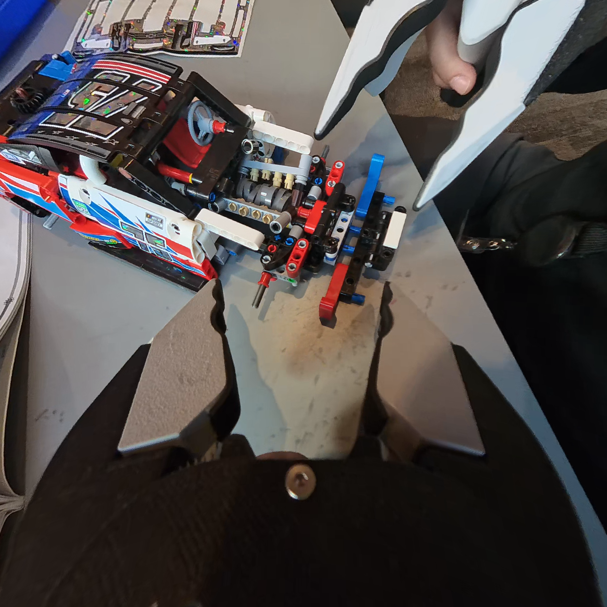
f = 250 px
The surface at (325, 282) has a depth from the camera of 17.2 cm.
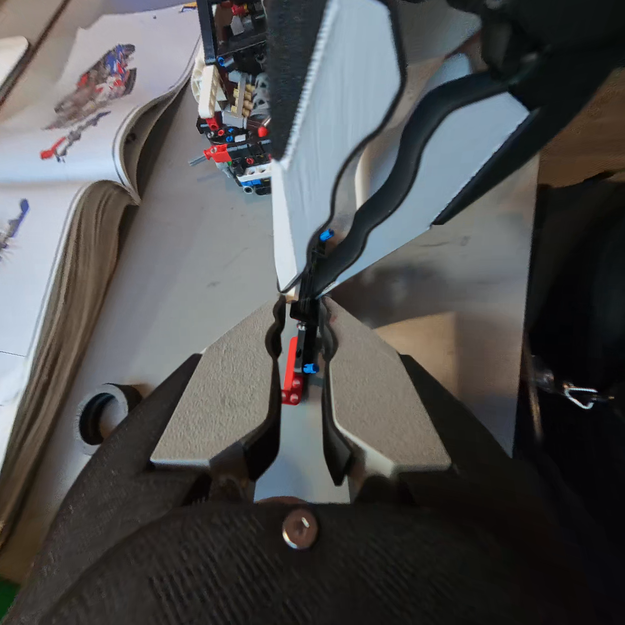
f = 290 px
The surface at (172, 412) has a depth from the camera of 7.3 cm.
